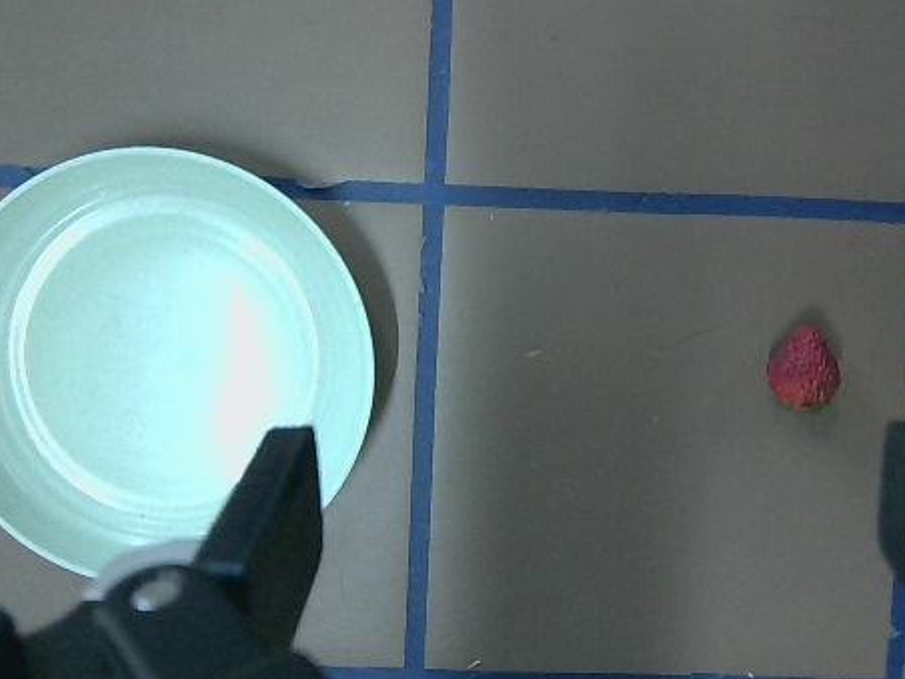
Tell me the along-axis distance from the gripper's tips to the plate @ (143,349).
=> ~263 mm
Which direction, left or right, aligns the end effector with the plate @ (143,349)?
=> Left
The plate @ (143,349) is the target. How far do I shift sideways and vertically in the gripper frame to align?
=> 199 mm left, 80 mm down
